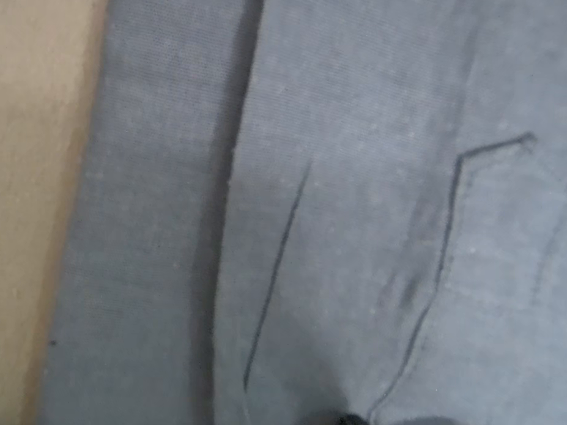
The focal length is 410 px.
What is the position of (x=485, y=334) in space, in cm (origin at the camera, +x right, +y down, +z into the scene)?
(3.9, 2.3, 10.2)

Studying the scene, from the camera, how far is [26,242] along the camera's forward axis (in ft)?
0.22

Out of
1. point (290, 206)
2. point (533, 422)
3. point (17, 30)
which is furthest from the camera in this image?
point (533, 422)

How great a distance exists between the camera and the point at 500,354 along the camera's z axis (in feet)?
0.34

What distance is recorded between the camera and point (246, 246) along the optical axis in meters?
0.08

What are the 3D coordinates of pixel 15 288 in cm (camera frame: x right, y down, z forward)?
(-5.1, 1.4, 6.8)

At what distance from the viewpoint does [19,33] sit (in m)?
0.06

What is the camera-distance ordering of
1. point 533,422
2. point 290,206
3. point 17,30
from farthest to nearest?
1. point 533,422
2. point 290,206
3. point 17,30

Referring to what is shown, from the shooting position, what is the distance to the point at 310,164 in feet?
0.28

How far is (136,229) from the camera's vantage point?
75 mm

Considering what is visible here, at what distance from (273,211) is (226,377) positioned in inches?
1.31

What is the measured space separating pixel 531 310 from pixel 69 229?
0.10 m

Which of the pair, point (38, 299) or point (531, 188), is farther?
point (531, 188)

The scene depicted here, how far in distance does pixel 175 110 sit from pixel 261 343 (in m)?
0.05

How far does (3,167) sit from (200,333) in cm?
4.9

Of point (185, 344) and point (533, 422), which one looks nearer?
point (185, 344)

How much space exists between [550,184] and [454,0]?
0.04 meters

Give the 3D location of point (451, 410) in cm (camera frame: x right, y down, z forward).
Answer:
(3.4, 4.0, 10.4)

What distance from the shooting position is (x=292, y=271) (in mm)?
86

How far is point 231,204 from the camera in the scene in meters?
0.08

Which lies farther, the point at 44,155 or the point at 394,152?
the point at 394,152

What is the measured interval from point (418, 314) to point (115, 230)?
64 mm

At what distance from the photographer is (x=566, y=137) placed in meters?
0.10
